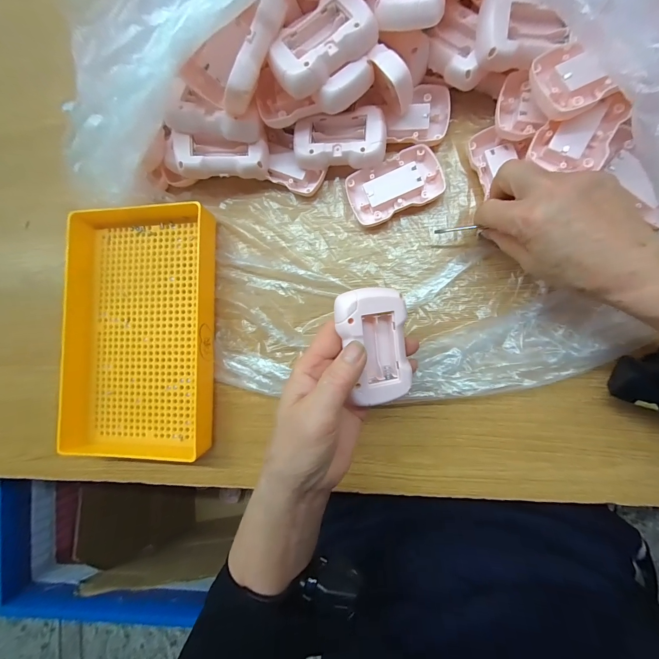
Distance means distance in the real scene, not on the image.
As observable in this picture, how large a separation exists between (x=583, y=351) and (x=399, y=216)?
196mm

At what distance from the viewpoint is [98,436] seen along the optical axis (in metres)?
0.344

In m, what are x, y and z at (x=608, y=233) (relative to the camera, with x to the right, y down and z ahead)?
(0.182, -0.063, 0.201)

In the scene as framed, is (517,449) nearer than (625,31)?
No

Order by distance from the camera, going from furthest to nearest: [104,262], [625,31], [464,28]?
1. [104,262]
2. [464,28]
3. [625,31]

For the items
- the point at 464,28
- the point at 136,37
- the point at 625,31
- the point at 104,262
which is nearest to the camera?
the point at 625,31

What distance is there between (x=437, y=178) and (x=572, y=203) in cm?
12.4

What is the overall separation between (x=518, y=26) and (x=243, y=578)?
0.467 m

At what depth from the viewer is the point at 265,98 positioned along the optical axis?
28.7 centimetres

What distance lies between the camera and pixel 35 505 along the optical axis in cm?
86.2

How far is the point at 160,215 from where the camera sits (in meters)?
0.339

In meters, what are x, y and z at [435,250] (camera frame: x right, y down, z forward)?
(0.103, -0.077, 0.304)

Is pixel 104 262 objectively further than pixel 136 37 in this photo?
Yes

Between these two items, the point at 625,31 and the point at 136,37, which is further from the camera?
the point at 136,37

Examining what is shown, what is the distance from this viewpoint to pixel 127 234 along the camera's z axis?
13.83 inches

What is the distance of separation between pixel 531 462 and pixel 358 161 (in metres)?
0.316

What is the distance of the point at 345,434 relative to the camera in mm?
244

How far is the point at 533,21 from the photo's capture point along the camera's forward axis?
24.0 cm

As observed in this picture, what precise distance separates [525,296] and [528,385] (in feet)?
0.260

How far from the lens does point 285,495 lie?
0.216m

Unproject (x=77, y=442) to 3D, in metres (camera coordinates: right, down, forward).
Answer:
(-0.260, 0.116, 0.341)

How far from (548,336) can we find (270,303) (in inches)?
10.10

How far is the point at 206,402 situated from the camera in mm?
318
